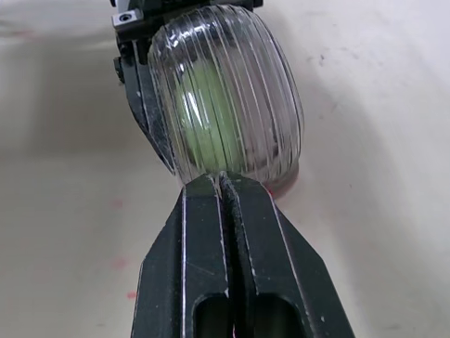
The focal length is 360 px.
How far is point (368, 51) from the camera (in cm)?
28.2
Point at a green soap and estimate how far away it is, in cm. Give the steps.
Location: (210, 131)
Endpoints: (180, 124), (233, 114)
Size in pixels = √((233 - 180)² + (124 - 114)²) = 54 px
Physical size ≈ 1.9 cm
Distance = focal length · physical size / size in pixels = 360 · 1.9 / 54 = 12.7 cm
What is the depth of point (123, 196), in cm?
21.2
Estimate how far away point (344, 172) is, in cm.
21.4
